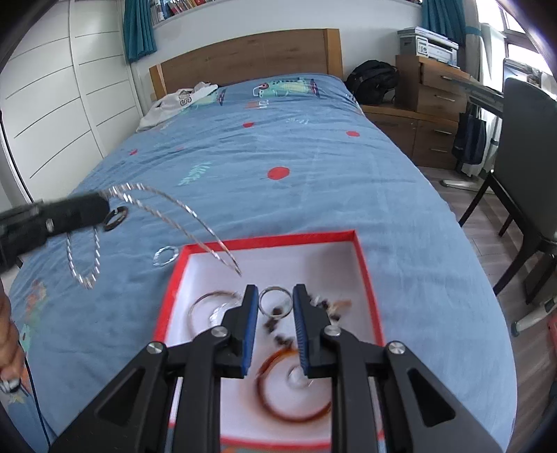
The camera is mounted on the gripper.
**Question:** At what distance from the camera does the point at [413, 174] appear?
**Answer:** 37.8 cm.

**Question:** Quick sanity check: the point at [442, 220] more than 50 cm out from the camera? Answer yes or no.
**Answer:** No.

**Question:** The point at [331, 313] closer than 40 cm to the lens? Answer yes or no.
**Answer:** Yes.

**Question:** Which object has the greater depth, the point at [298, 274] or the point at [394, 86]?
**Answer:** The point at [394, 86].

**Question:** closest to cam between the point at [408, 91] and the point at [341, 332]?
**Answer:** The point at [341, 332].

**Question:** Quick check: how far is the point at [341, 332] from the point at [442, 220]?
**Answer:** 32.0 cm.

